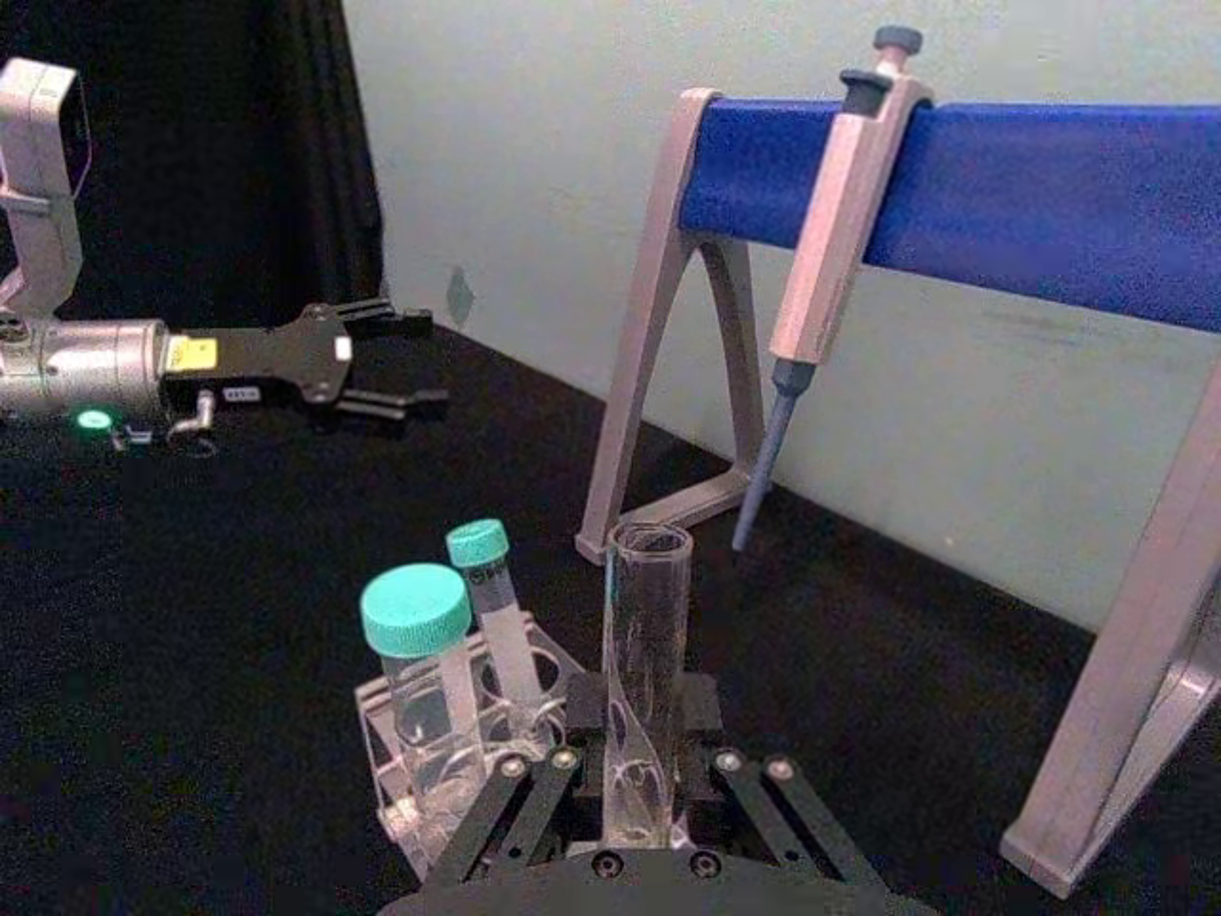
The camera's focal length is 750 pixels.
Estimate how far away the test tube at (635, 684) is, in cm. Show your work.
True size ~ 1.4 cm
Edge pixels: (606, 683), (677, 687)
Size in pixels = sqrt((677 - 606)**2 + (687 - 683)**2) = 71 px
Distance = focal length * true size / size in pixels = 750 * 1.4 / 71 = 14.8 cm
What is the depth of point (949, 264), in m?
0.302
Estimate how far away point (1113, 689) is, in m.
0.263
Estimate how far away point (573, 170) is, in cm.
67.0
